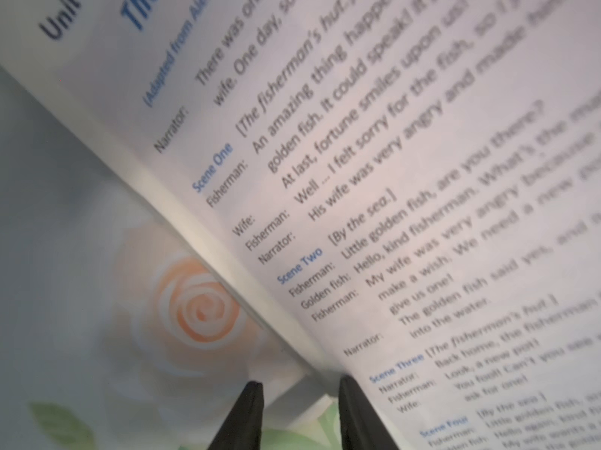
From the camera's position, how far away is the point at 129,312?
92mm

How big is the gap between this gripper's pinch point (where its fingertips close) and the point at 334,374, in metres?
0.011

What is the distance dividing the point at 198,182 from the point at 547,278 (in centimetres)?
9.7

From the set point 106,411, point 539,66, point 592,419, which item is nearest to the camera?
point 539,66

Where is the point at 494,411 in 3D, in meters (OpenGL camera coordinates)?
(0.066, -0.059, -0.083)

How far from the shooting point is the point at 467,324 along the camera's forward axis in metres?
0.072

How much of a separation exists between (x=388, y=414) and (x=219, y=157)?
0.342 ft

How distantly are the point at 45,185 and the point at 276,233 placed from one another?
7.6 cm

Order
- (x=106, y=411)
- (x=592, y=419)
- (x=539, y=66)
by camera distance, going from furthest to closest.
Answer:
(x=106, y=411)
(x=592, y=419)
(x=539, y=66)

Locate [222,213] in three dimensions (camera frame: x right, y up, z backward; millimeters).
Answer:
(-23, 3, -77)

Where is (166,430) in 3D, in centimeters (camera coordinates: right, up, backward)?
(-5.5, -8.0, -10.4)

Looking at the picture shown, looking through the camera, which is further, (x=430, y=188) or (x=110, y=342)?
(x=110, y=342)

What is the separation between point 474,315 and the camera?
0.231 ft

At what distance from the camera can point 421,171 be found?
0.059 m

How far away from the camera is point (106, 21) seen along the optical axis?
2.57 inches

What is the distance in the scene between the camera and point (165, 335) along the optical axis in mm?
95

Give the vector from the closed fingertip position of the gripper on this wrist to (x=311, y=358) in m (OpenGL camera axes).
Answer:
(0.002, 0.004, -0.001)

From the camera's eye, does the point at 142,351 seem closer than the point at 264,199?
No

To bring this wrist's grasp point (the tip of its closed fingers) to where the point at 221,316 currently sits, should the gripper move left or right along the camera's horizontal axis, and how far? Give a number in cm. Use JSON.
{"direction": "left", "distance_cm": 3.1}

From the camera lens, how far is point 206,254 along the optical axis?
3.33 inches

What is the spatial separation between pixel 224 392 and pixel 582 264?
120 mm

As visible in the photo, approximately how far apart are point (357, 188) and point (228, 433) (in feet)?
0.222

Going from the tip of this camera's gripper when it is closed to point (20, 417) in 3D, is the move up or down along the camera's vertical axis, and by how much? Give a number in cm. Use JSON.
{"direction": "down", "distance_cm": 2.0}

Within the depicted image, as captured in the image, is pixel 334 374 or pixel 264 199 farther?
pixel 334 374

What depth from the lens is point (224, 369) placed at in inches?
3.87

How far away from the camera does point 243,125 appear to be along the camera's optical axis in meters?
0.065

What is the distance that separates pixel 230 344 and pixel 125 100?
0.082m
